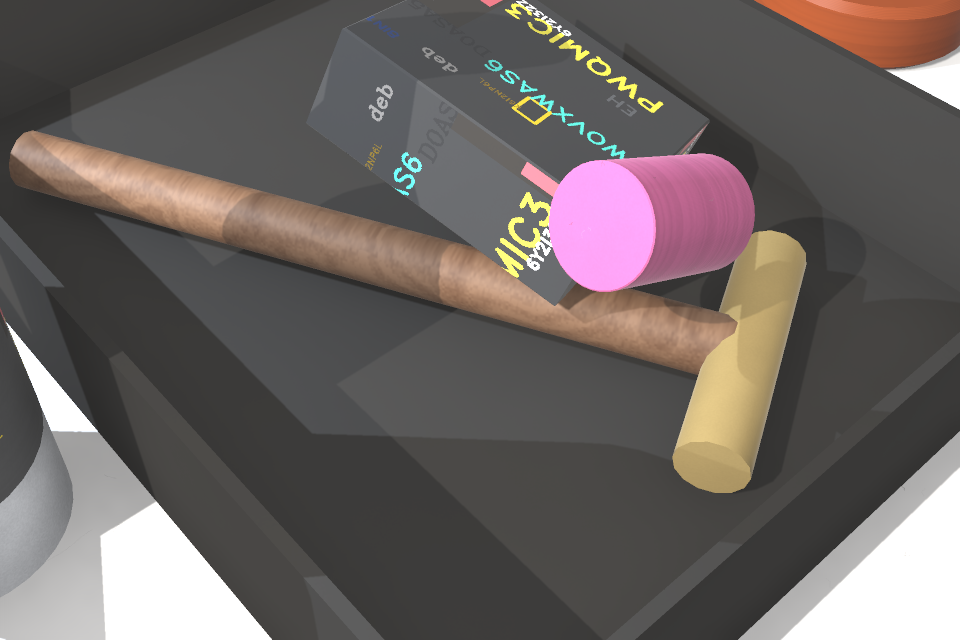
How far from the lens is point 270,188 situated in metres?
0.51

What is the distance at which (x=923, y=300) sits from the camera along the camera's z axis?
471 mm

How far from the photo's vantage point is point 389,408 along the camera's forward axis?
1.410 feet

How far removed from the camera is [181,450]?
0.34m

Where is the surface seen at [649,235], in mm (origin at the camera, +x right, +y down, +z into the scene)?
(51, -25, 350)

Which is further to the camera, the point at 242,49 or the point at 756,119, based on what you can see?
the point at 242,49

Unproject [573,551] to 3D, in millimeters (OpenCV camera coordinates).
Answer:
(31, 77, 390)

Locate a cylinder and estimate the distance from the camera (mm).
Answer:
[649, 219], 350 mm

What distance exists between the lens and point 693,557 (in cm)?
38.9

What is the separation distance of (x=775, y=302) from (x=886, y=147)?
87 mm

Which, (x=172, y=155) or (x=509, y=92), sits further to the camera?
(x=172, y=155)

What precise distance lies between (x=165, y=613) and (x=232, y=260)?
159 mm

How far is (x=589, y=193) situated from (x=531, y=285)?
72 mm

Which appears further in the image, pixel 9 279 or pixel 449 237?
pixel 449 237

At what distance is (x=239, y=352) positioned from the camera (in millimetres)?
447

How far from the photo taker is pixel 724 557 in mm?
306

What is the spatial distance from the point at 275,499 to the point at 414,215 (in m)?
0.15

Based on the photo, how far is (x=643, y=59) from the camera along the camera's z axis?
54.9cm
